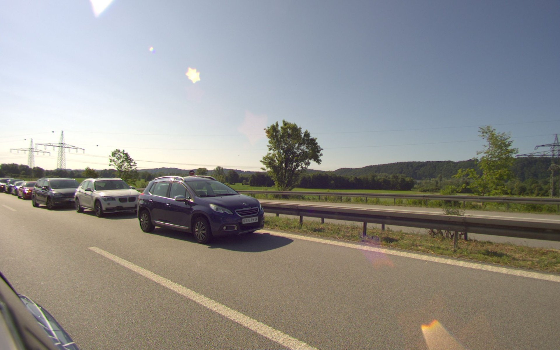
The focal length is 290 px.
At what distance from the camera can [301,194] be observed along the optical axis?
24621 millimetres

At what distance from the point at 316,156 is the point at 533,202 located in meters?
18.5

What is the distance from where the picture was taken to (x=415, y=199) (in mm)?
18533

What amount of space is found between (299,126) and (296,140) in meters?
1.57

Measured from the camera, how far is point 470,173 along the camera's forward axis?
20.8 m

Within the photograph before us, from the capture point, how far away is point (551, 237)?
4.69m

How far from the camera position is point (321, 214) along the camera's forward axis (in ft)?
25.1

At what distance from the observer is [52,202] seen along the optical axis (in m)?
14.7

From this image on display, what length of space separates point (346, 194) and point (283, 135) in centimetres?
1171

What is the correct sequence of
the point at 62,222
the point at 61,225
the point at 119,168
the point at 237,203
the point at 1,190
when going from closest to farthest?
the point at 237,203
the point at 61,225
the point at 62,222
the point at 1,190
the point at 119,168

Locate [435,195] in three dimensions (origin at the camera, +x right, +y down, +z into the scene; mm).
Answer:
(9754, 1289, 17765)

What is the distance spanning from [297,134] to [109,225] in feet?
75.1

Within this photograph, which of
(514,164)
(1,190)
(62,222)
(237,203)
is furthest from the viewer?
(1,190)

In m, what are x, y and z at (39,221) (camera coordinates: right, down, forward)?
(-8.87, 1.73, 10.95)

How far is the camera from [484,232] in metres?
5.23

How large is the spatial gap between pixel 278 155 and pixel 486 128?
17.7m

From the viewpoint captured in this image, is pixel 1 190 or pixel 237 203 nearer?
pixel 237 203

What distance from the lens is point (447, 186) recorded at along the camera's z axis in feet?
66.6

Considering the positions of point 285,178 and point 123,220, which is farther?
point 285,178

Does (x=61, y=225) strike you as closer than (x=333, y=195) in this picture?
Yes

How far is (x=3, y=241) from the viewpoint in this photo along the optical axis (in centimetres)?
726

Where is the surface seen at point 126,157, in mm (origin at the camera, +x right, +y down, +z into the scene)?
(-33985, -3735, 66449)

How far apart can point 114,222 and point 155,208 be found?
3.56 m
